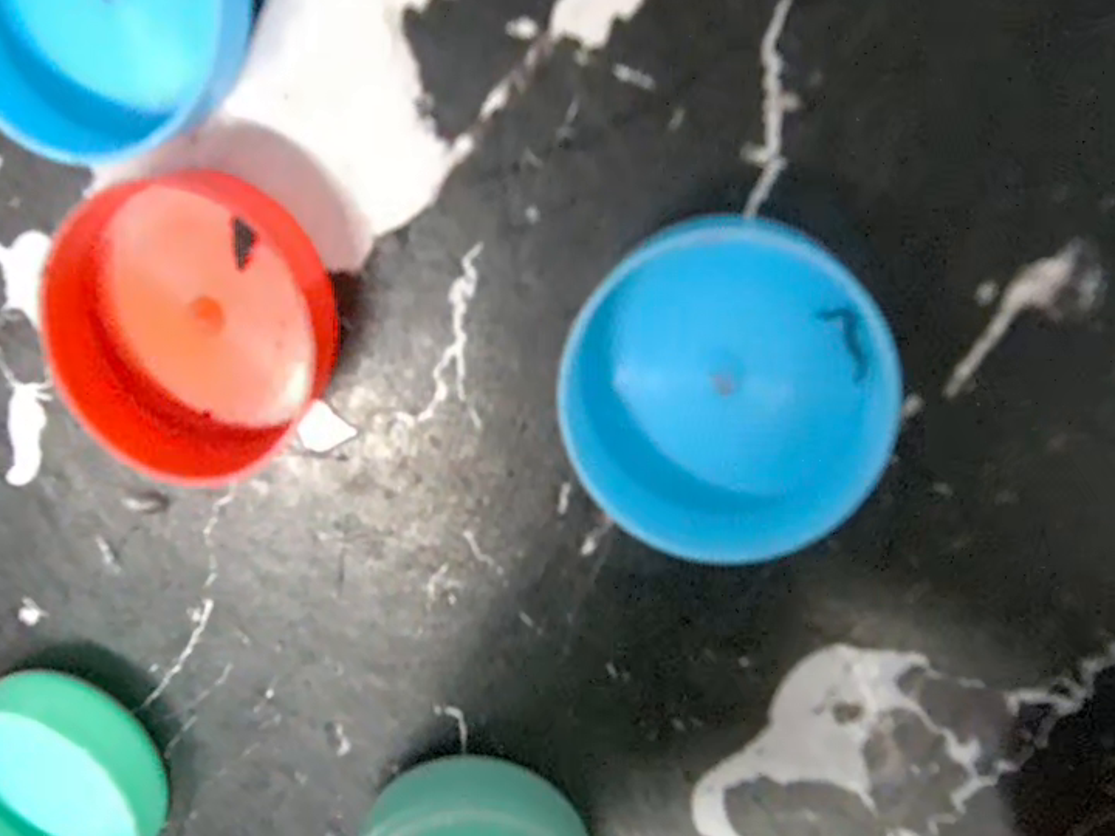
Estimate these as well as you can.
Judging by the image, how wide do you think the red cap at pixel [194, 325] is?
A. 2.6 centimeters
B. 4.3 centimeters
A

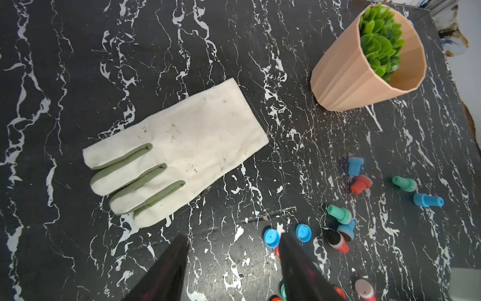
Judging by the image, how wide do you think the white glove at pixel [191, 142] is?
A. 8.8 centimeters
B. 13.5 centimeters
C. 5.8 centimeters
B

